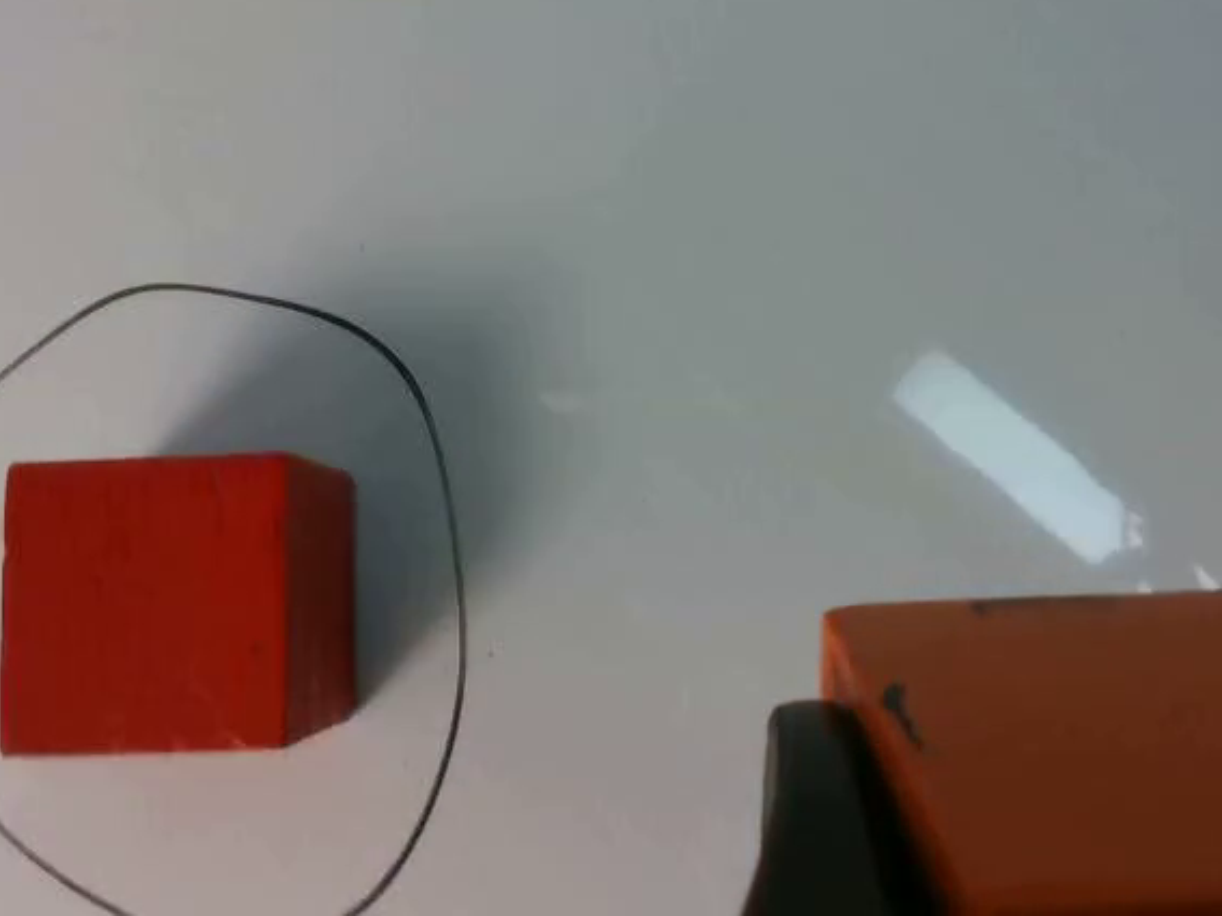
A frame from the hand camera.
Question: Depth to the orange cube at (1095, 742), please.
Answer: 9.3 cm

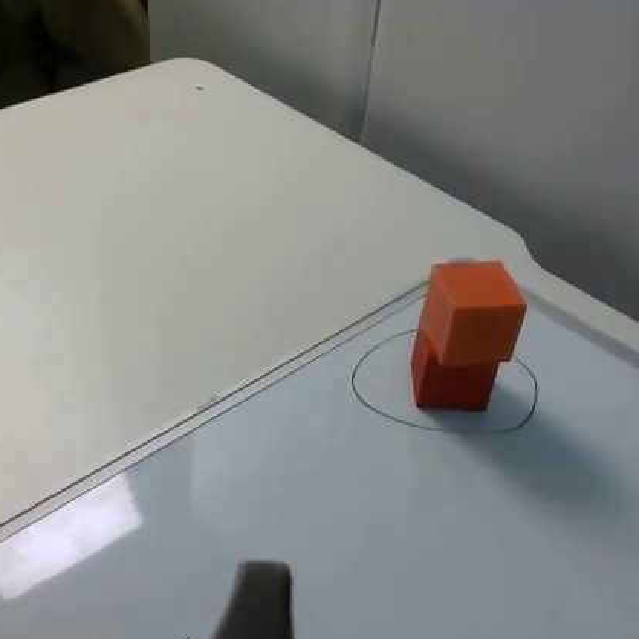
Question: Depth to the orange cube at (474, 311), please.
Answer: 59.7 cm

